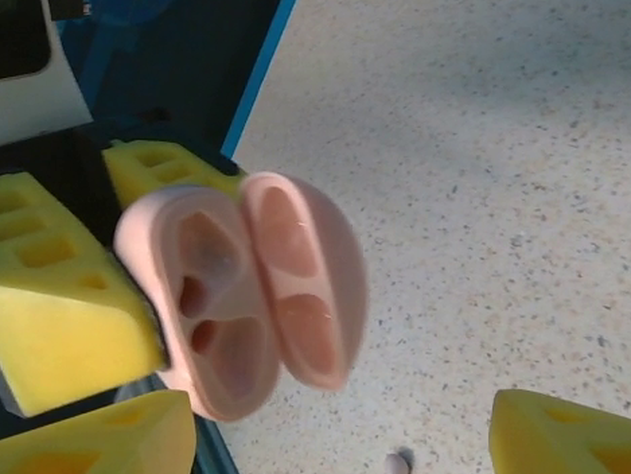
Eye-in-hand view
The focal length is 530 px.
The charging case @ (244,287) has a depth from the camera of 10.8 cm.
The estimated depth of point (563,253) from the camera is 26.8 cm.
Checking point (240,465) against point (6,18), the one with less depth is point (6,18).
Measured from the camera, point (19,412) is 11.2 cm away.
distance from point (19,412) to point (431,318) is roughly 25.9 cm
